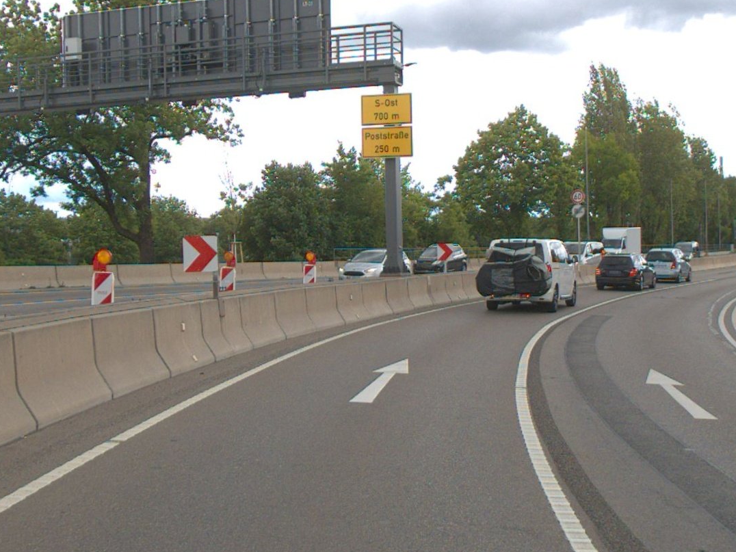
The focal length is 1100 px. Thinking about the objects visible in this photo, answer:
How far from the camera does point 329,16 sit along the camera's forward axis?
105 ft

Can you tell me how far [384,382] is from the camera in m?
13.5

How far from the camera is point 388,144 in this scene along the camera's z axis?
2983cm

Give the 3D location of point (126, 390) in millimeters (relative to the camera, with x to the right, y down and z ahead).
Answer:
(-2532, 1147, 11532)

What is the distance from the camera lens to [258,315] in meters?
18.1

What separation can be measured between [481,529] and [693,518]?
137cm

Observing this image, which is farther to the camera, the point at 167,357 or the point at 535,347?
the point at 535,347

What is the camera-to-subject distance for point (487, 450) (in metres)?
8.95

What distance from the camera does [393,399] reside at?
12.0 m

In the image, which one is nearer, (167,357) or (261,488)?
(261,488)

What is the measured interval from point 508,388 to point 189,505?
6.96 m

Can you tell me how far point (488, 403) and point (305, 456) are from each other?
372cm

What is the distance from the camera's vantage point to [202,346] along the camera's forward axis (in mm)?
15044

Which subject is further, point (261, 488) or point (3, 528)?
point (261, 488)

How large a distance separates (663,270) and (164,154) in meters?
24.7

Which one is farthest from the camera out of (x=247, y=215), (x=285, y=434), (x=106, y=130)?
(x=247, y=215)

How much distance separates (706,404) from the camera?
1234 centimetres

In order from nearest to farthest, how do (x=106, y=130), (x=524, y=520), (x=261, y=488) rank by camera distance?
(x=524, y=520), (x=261, y=488), (x=106, y=130)

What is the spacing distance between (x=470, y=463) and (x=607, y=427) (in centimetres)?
238

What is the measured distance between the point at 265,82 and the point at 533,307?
9581 mm

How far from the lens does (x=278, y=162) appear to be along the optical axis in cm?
6467

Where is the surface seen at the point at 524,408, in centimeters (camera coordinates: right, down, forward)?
(162, 131, 1149)

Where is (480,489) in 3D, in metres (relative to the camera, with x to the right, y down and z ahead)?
(0.76, 1.37, 7.48)
